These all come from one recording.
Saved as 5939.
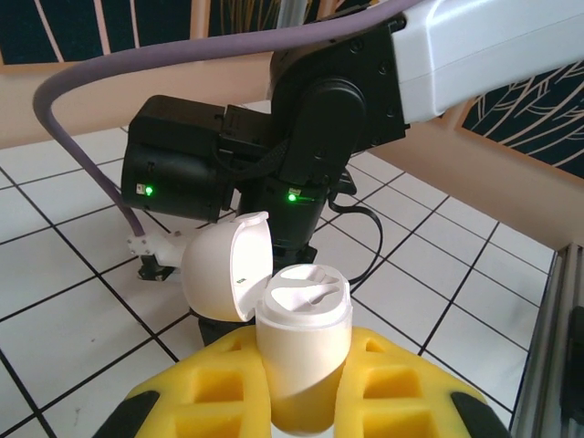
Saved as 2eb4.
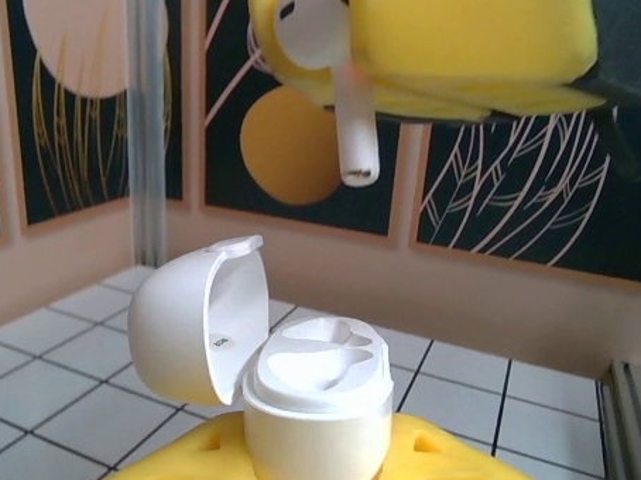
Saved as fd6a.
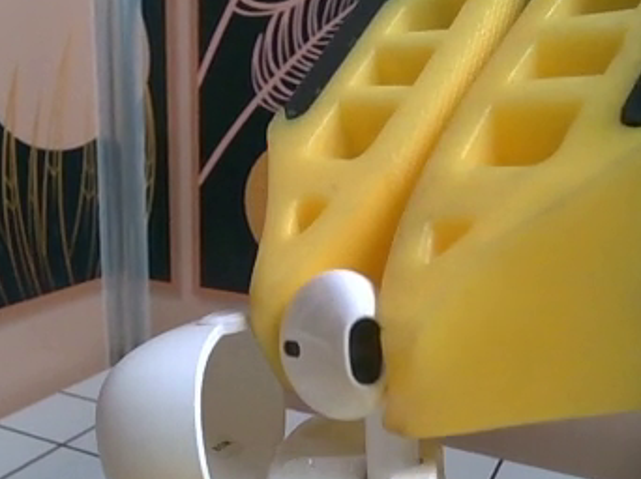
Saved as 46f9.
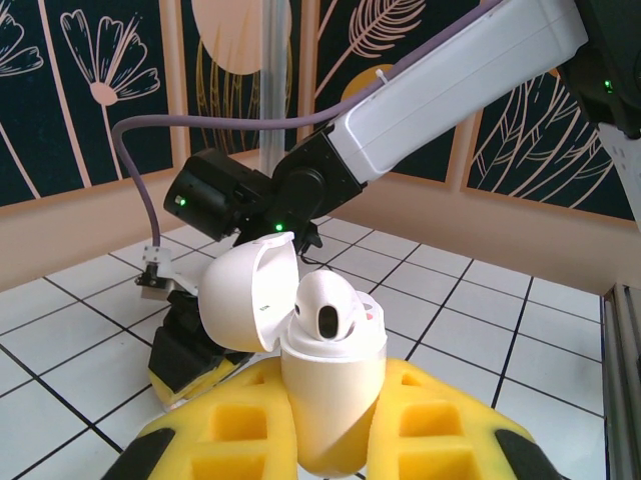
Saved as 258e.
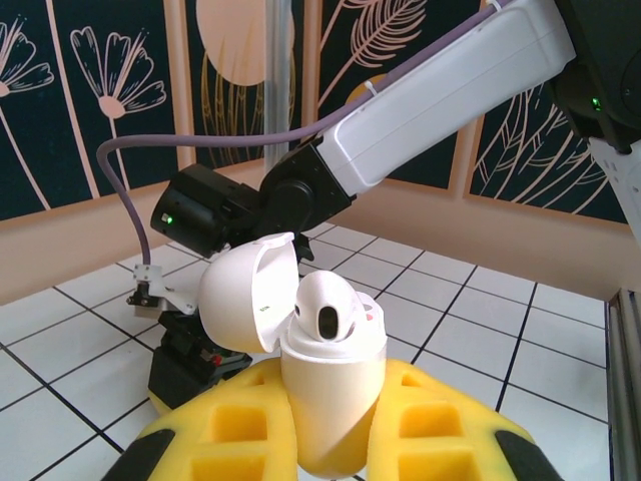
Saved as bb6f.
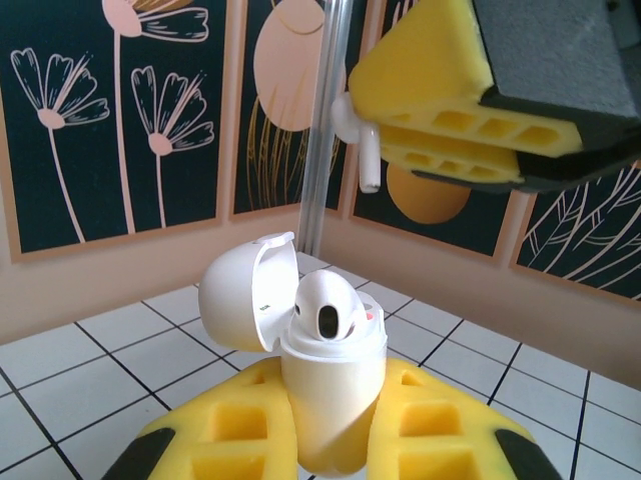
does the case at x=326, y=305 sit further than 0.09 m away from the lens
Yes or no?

No

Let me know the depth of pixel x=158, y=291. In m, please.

0.671

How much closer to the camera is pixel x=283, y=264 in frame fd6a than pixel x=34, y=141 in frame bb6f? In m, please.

0.384

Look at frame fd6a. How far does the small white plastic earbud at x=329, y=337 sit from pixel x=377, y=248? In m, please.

0.014

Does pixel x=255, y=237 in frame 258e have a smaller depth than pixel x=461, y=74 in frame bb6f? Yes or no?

No

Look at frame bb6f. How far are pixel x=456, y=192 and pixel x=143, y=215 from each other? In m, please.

0.554

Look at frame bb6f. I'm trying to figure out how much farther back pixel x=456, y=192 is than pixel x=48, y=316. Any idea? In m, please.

0.216

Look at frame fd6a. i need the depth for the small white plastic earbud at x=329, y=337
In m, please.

0.075

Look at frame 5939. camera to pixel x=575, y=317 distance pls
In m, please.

0.484

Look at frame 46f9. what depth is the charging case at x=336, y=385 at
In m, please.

0.069

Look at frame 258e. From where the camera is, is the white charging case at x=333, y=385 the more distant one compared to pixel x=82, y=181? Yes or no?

No

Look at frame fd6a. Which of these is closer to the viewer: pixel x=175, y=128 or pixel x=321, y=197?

pixel x=321, y=197

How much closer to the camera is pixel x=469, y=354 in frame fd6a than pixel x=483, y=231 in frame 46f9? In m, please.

0.685

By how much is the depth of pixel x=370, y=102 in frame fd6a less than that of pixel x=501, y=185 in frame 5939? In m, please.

0.607

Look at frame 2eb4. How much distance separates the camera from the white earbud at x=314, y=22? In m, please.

0.078

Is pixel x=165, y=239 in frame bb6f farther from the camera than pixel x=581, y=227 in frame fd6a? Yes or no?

Yes

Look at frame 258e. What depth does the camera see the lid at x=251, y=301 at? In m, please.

0.071

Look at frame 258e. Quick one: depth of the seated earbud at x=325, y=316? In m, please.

0.071

